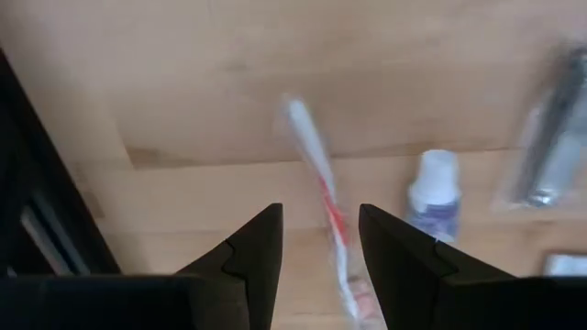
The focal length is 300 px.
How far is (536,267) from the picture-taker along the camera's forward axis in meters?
0.184

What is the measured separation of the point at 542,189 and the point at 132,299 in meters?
0.193

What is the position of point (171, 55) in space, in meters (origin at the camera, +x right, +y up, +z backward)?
(-0.058, 0.053, -0.139)

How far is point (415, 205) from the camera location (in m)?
0.154

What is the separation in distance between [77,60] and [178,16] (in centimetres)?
5.9

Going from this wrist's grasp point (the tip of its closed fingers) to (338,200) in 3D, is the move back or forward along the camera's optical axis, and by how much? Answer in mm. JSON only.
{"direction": "forward", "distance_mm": 63}

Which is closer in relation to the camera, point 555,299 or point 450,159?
point 555,299

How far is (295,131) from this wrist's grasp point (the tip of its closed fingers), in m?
0.055

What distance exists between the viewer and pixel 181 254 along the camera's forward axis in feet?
0.682

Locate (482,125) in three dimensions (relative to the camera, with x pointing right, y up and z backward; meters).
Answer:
(0.090, 0.021, -0.142)

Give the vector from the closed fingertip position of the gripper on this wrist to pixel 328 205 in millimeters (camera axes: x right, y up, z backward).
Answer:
(8, -2, -59)

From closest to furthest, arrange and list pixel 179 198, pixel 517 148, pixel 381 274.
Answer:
pixel 381 274 → pixel 517 148 → pixel 179 198

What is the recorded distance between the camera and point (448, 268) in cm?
6.1

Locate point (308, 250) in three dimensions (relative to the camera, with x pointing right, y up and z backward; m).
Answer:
(0.008, -0.054, -0.195)

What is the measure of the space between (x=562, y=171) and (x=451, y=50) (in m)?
0.090

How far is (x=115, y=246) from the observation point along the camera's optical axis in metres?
0.210

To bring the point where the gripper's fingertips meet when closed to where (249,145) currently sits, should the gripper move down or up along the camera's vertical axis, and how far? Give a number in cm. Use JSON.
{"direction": "up", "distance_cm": 3.1}

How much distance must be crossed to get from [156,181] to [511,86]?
0.191 metres

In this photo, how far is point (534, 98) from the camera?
0.134 meters

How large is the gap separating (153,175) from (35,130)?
65 mm

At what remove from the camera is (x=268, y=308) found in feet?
0.266

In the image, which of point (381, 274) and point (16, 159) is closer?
point (381, 274)

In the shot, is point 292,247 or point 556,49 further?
point 292,247

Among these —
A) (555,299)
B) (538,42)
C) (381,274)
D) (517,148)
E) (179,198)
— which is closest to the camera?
(555,299)

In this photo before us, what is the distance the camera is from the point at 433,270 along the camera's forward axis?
0.196 feet

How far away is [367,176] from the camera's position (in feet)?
0.534

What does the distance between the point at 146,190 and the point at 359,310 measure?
0.562ft
